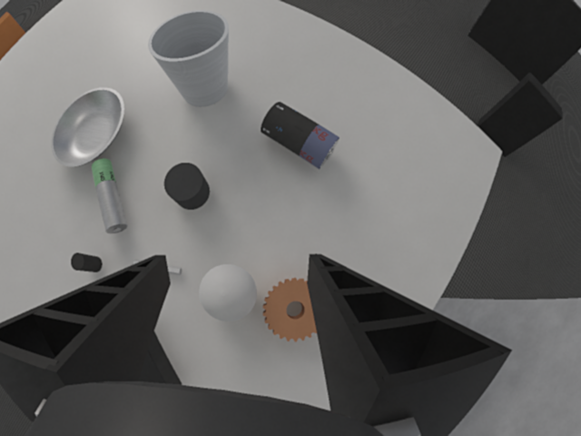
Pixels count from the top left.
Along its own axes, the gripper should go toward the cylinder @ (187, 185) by 5 cm to the left and 1 cm up.
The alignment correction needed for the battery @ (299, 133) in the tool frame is 4 cm to the right and 5 cm up.
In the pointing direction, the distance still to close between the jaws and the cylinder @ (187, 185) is 11 cm.
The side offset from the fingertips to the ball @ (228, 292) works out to 1 cm to the left.
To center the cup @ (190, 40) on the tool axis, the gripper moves 6 cm to the left and 15 cm up.
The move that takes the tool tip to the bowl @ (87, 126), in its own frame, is 18 cm to the left, 7 cm up and 18 cm forward.
